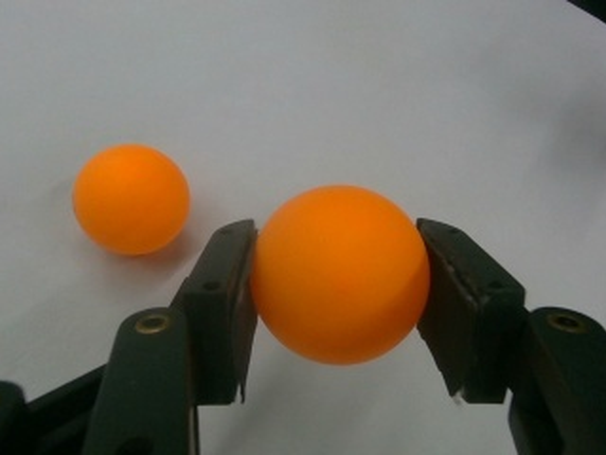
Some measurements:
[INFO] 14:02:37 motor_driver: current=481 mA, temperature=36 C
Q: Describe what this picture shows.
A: A black gripper holds an orange ball between its two fingers above a pale surface, with another orange ball lying nearby.
Q: Let me know the depth of pixel (319,241). I need it in centimetres.
A: 7.2 centimeters
Q: How far apart, point to point, are the orange ball at (339,273) and pixel (213,304) in centimetres?
A: 2.2 centimeters
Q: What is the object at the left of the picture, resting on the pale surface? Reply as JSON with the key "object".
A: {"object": "orange ball"}
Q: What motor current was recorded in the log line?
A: 481 mA
Q: For this image, determine the depth of pixel (213,304). I need it in centimetres.
A: 6.9 centimeters
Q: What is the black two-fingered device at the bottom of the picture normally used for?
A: It is used for gripping and picking up objects.
